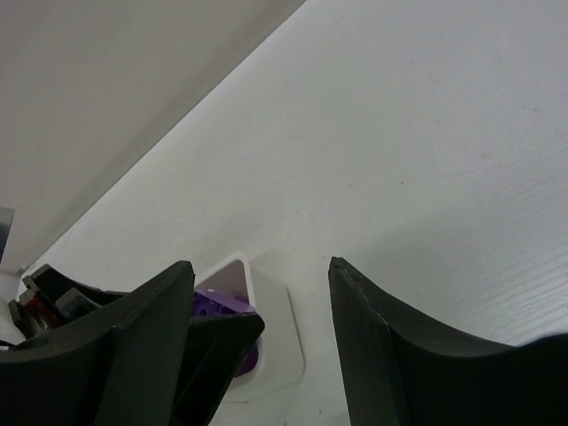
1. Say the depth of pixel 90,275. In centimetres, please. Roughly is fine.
62
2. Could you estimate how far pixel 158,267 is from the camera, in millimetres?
492
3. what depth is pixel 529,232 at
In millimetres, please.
239
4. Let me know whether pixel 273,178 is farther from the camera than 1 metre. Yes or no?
no
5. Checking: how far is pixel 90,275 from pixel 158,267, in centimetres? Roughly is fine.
20
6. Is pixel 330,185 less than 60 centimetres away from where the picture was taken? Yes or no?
yes
